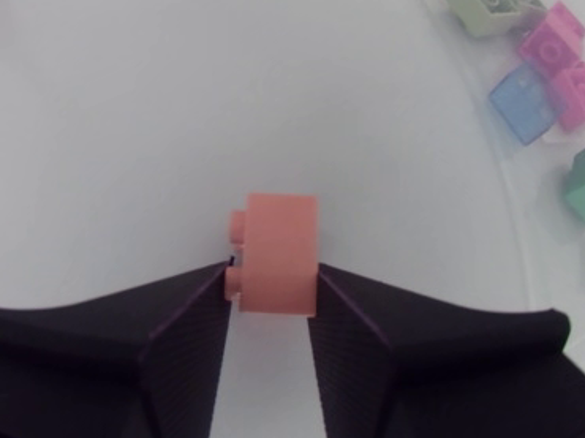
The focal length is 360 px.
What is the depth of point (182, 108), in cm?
13.7
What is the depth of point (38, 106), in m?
0.13
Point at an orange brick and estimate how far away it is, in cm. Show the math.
Pixel: (279, 252)
Endpoints: (268, 314), (277, 192)
Size in pixels = √((277 − 268)² + (314 − 192)²) = 122 px
True size ≈ 3.2 cm
Distance = focal length × true size ÷ size in pixels = 360 × 3.2 ÷ 122 = 9.4 cm
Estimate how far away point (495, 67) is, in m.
0.17
